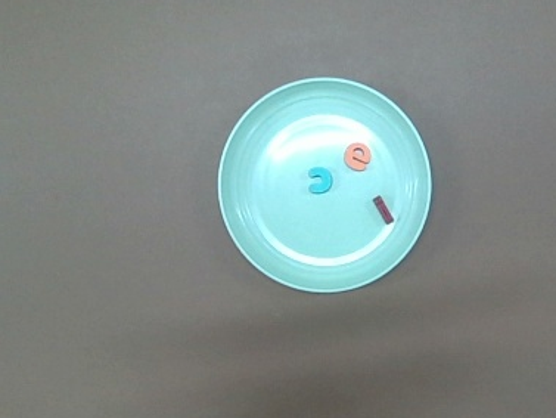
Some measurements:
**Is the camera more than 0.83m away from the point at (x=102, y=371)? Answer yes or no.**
No.

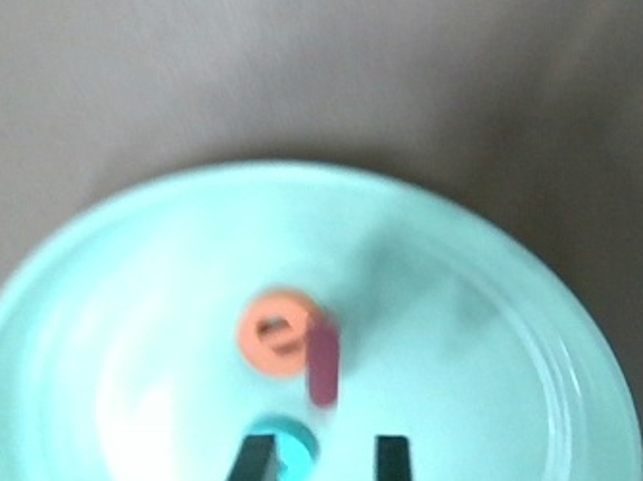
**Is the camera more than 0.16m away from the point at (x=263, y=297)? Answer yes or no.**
Yes.

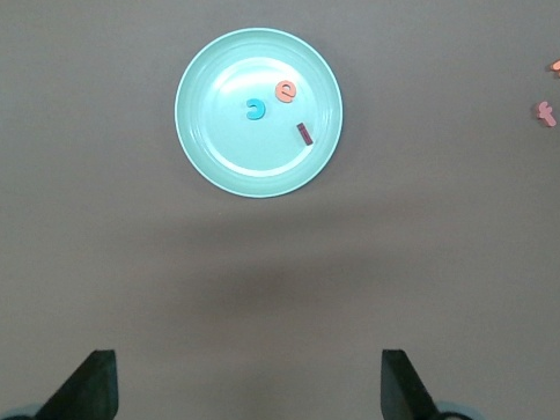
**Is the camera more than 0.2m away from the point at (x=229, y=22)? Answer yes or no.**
Yes.

